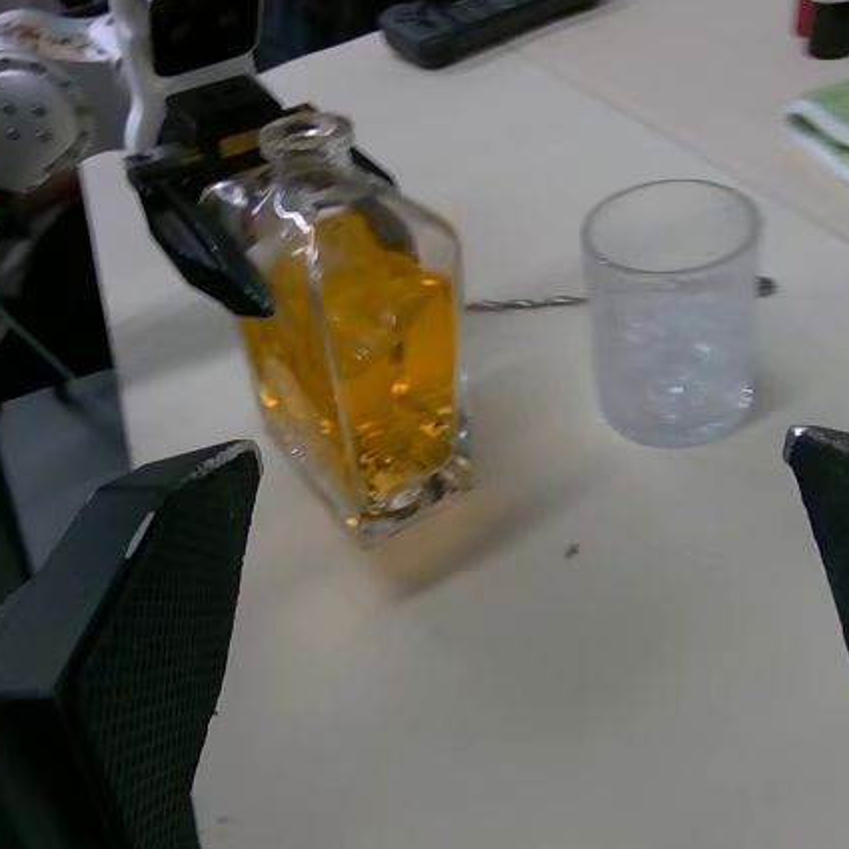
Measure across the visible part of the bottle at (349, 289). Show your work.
Real size ≈ 15.6 cm
Endpoints: (302, 114), (411, 517)
Size in pixels = √((411 − 302)² + (517 − 114)²) = 417 px
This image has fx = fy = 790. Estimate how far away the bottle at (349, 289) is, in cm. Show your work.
Depth = focal length × real size ÷ size in pixels = 790 × 15.6 ÷ 417 = 29.6 cm
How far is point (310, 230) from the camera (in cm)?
25.0
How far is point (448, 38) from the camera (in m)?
0.666
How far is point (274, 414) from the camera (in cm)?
33.0
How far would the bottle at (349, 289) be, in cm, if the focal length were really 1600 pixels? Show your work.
Depth = focal length × real size ÷ size in pixels = 1600 × 15.6 ÷ 417 = 59.9 cm
